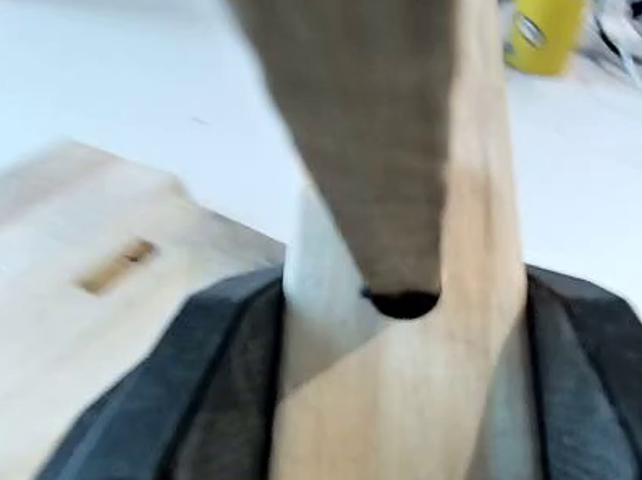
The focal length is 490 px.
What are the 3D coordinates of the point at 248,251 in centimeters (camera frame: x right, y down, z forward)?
(-3.3, 0.5, 23.4)

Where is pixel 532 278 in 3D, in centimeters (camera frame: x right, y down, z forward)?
(3.7, 0.7, 8.2)

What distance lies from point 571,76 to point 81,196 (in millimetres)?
470

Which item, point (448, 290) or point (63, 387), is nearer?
point (448, 290)

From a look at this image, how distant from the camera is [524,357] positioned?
0.253ft

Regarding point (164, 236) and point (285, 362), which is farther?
point (164, 236)

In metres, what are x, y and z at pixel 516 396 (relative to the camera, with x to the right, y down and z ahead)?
(0.031, 0.025, 0.074)

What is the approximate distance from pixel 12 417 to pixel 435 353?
153 millimetres

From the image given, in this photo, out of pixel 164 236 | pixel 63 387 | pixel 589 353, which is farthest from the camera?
pixel 164 236

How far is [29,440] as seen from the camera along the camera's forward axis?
0.540 feet

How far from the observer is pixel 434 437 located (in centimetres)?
7.4

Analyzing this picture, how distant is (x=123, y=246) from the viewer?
9.23 inches

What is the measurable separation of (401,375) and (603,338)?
0.031 m

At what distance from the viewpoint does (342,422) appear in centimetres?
7.8

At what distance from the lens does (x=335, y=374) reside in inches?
3.17

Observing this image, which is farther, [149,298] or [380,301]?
[149,298]

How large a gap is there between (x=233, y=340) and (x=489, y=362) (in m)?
0.040

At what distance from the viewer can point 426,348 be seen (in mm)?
78

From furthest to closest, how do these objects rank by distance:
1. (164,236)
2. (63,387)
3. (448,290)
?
(164,236) > (63,387) > (448,290)

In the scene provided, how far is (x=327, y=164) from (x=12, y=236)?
0.233 m

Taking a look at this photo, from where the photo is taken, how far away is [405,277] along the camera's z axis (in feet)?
0.250

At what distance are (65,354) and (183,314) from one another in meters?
0.136

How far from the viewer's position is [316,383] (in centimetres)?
8.1
